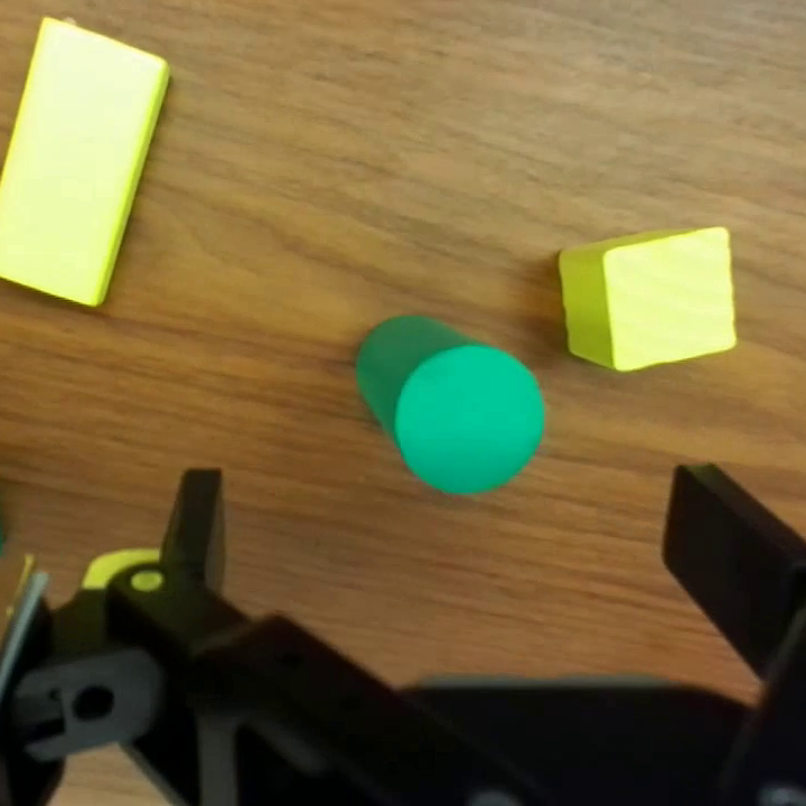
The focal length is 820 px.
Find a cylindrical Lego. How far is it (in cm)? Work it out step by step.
Position in the image: (448, 387)
Endpoints: (414, 473), (474, 342)
Size in the image = sqrt((474 - 414)**2 + (473 - 342)**2) = 144 px
Actual size ~ 2.9 cm
Depth = focal length * actual size / size in the image = 820 * 2.9 / 144 = 16.5 cm
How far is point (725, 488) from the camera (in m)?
0.15
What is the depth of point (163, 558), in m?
0.12
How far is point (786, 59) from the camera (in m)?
0.21
